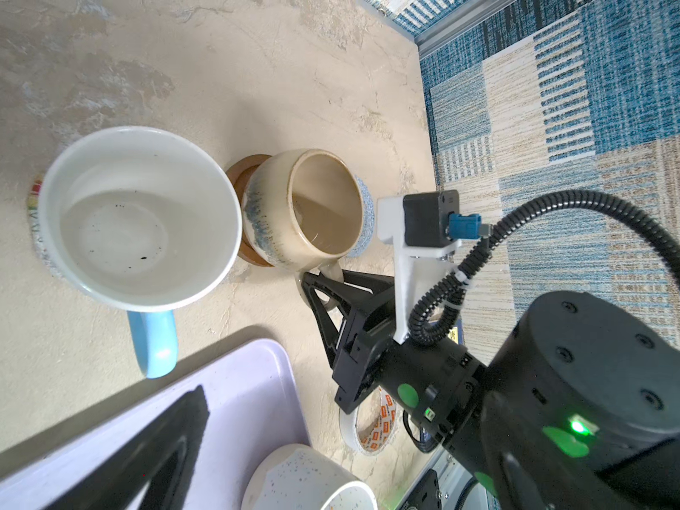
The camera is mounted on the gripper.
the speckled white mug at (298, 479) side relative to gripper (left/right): left
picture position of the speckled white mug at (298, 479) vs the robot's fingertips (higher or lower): lower
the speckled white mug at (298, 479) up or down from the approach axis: down
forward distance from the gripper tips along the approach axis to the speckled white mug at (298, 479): 6.8 cm
